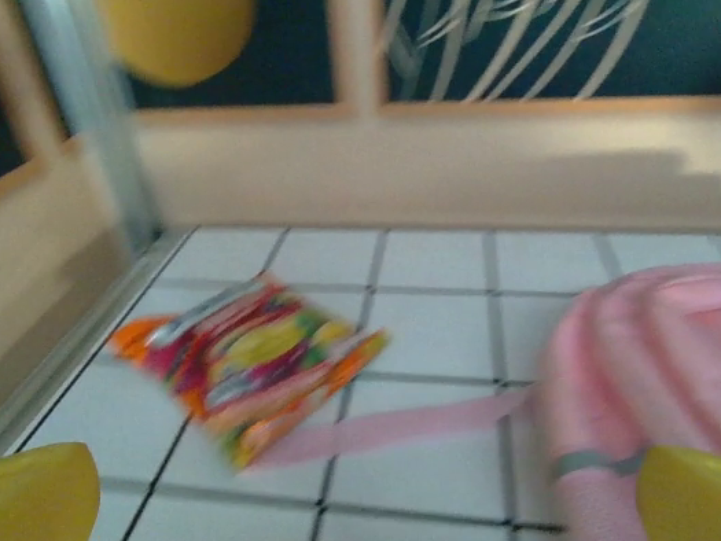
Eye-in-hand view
**What's the camera's distance to the spot at pixel x=422, y=360?**
The camera is 37.9 cm from the spot at pixel x=422, y=360.

**How far is the spot at pixel x=644, y=26 from the spot at pixel x=51, y=262?**
Roughly 54.7 cm in a straight line.

**What's the depth to the spot at pixel x=10, y=169?**
Roughly 44.4 cm.

**quick q: the spot at pixel x=122, y=76 farther from cam than the spot at pixel x=644, y=26?**
yes

**Report the point-to-point distance between the spot at pixel x=122, y=76 and the spot at pixel x=422, y=360.**
Somewhere around 40.5 cm.

